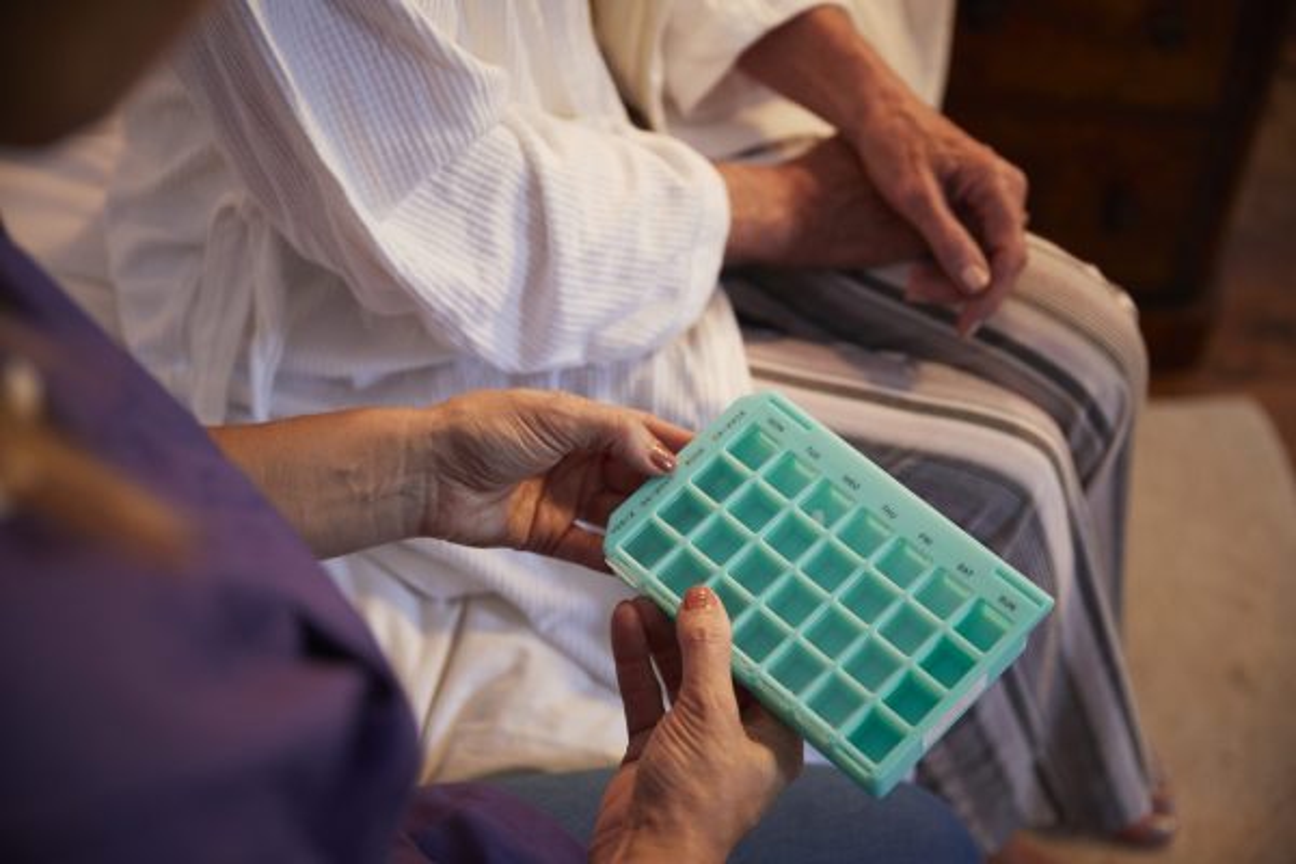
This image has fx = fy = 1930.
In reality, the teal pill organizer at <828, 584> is 4.7 inches wide.
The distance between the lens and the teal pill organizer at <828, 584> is 36.8 inches.
